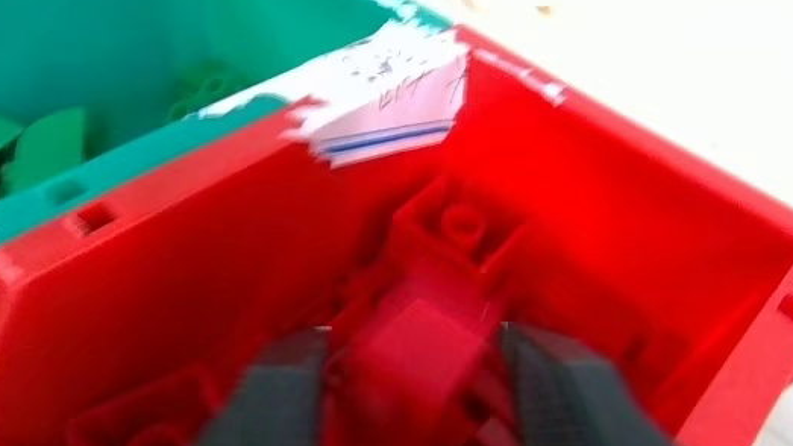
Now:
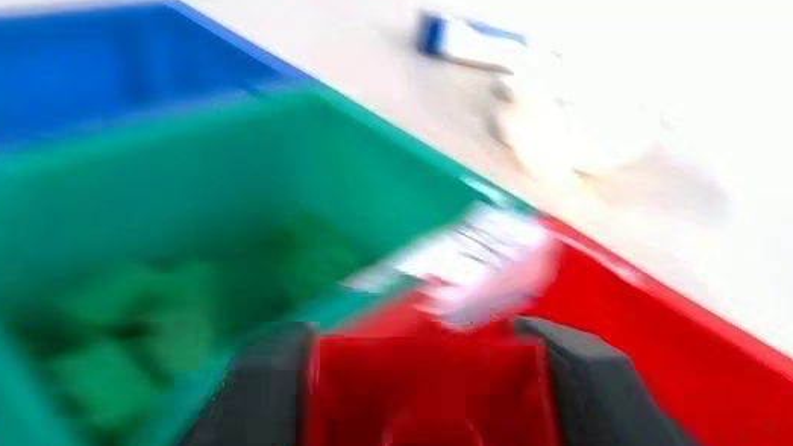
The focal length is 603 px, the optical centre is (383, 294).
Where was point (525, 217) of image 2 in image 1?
[435, 32]
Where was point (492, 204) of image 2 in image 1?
[399, 19]
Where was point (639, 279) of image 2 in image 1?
[562, 97]
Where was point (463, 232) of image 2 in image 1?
[358, 50]
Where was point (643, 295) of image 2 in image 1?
[565, 113]
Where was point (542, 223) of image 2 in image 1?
[454, 38]
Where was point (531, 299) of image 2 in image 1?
[447, 132]
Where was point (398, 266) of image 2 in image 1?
[268, 89]
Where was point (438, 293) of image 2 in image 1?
[311, 115]
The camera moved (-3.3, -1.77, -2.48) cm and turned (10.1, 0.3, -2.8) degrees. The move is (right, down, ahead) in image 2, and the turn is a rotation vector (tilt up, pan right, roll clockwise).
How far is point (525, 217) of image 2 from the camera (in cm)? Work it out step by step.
Match in image 1: (435, 32)
Lens distortion: small
Corrected for the turn = (435, 32) rotated by (-10.1, -0.3, 2.8) degrees = (438, 153)
Parallax in x = 438 - 525 = -87 px
Pixels from centre = 438 - 383 = 55 px
Depth = (focal length * move right - pixels from centre * move ahead) / parallax = (603 * (-3.3) - 55 * (-2.48)) / (-87) = (-1989.9 - (-136.4)) / (-87) = -1853.5 / (-87) = 21.3 cm
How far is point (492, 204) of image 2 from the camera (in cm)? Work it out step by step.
Match in image 1: (399, 19)
Lens distortion: small
Corrected for the turn = (399, 19) rotated by (-10.1, -0.3, 2.8) degrees = (405, 140)
Parallax in x = 405 - 492 = -87 px
Pixels from centre = 405 - 383 = 22 px
Depth = (focal length * move right - pixels from centre * move ahead) / parallax = (603 * (-3.3) - 22 * (-2.48)) / (-87) = (-1989.9 - (-54.56)) / (-87) = -1935.34 / (-87) = 22.2 cm
